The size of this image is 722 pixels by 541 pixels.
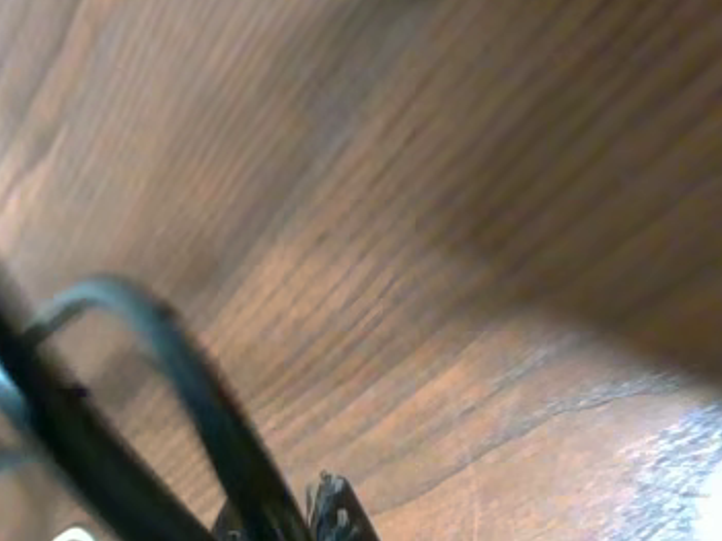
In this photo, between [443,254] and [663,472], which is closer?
[663,472]

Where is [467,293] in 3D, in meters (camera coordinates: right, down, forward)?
(0.022, 0.005, 0.146)

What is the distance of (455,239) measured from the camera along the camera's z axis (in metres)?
0.15

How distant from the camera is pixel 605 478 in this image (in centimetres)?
13.3

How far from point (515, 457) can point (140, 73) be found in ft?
0.49

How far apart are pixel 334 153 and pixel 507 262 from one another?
49 mm

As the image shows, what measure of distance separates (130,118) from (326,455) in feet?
0.39

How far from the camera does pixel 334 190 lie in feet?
0.53

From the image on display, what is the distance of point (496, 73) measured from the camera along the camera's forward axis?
0.14 meters

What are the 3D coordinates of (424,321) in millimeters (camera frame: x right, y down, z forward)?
(14, 12, 152)

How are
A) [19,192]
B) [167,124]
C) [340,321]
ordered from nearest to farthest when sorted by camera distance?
[340,321] → [167,124] → [19,192]

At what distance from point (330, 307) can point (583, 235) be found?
0.205ft

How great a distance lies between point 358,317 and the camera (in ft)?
0.53

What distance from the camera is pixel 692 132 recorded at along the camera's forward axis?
0.395ft

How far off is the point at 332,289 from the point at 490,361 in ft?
0.14

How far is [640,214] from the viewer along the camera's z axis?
126mm

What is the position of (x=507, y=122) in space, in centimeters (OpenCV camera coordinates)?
(2.8, -2.9, 13.8)

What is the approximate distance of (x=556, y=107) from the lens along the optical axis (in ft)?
0.43

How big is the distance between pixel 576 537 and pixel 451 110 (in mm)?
91

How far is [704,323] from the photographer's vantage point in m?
0.12

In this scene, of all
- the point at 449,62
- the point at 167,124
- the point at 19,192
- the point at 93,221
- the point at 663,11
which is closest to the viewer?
the point at 663,11

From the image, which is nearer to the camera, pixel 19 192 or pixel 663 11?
pixel 663 11

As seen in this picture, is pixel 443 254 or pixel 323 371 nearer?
pixel 443 254
